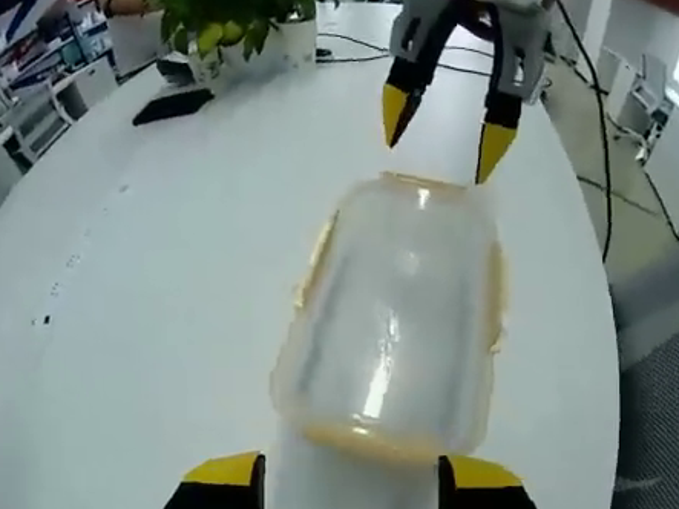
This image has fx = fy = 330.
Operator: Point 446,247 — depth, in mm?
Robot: 281
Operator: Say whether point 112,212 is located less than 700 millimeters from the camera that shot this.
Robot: Yep.
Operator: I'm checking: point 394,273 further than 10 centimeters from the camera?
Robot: Yep.
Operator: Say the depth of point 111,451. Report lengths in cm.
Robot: 17.6
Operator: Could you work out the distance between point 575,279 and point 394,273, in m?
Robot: 0.184
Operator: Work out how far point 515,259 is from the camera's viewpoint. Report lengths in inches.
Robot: 10.7
